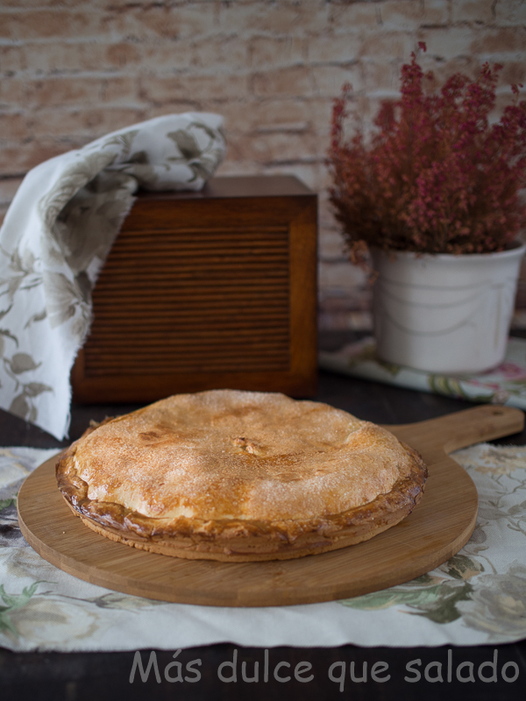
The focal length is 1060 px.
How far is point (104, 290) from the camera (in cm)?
97.7
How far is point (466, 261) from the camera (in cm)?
99.5
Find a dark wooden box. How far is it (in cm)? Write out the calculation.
Location: (207, 295)
Edge pixels: (74, 395), (316, 215)
Span in the image = √((316 - 74)² + (395 - 215)²) = 302 px
Physical span ≈ 28.2 cm
Depth = focal length · physical span / span in the image = 1060 · 28.2 / 302 = 99.0 cm
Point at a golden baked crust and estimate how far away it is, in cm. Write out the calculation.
Location: (240, 477)
Edge pixels: (59, 477), (424, 479)
Span in the image = √((424 - 59)² + (479 - 477)²) = 365 px
Physical span ≈ 24.9 cm
Depth = focal length · physical span / span in the image = 1060 · 24.9 / 365 = 72.3 cm
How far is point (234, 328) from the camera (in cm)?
100.0
